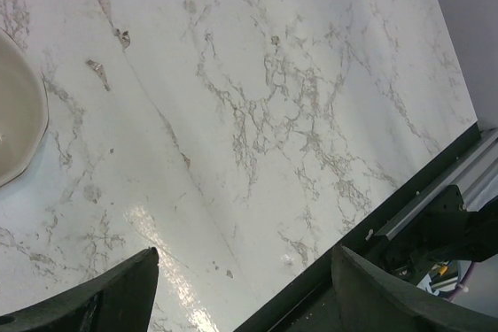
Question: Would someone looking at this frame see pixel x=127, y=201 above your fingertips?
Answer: Yes.

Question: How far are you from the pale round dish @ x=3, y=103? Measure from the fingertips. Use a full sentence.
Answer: The separation between the fingertips and the pale round dish @ x=3, y=103 measures 16.8 cm.

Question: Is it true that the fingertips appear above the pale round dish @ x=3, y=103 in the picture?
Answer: No.

